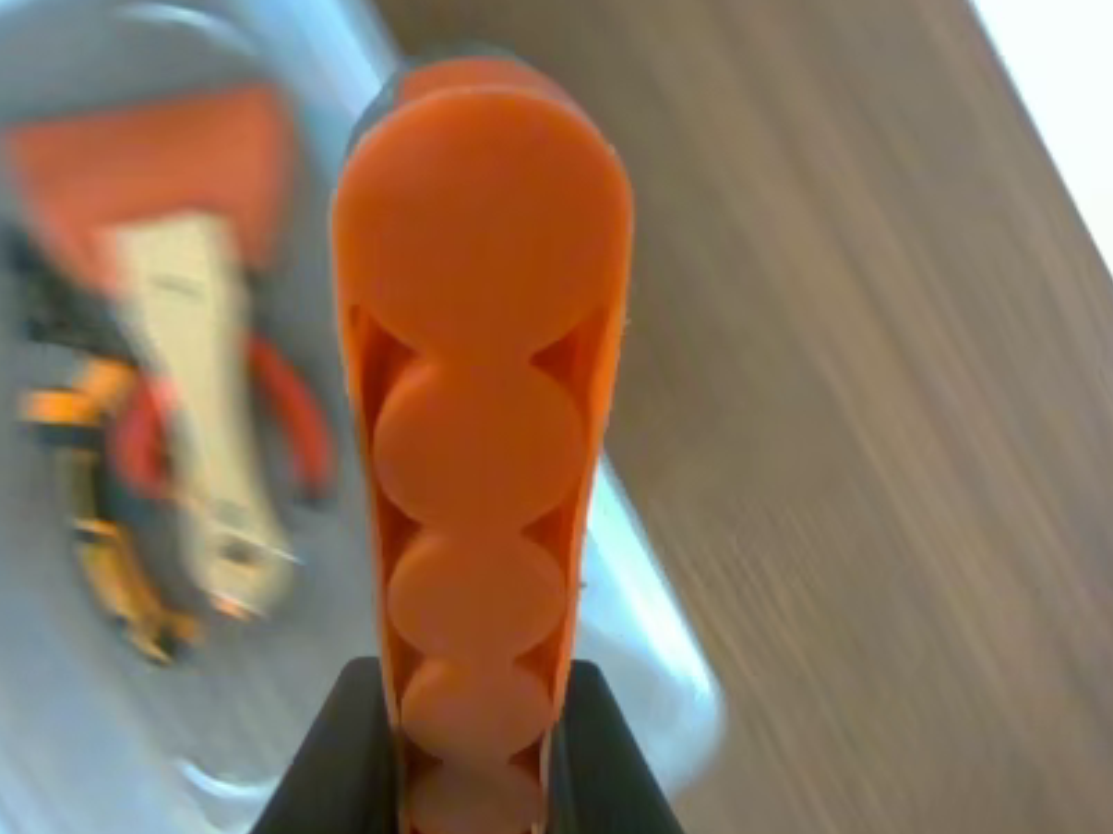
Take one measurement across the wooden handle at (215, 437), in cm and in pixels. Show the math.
Actual size ≈ 14.5 cm
Opposite edges: (161, 220), (259, 612)
Size in the image = √((259 - 161)² + (612 - 220)²) = 404 px
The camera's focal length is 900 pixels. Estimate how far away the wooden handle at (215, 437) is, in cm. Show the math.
Depth = focal length · actual size / size in the image = 900 · 14.5 / 404 = 32.3 cm
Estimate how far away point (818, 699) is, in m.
0.377
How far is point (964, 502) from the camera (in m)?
0.393
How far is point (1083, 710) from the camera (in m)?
0.401
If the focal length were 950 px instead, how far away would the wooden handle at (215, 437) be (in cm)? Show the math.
Depth = focal length · actual size / size in the image = 950 · 14.5 / 404 = 34.1 cm
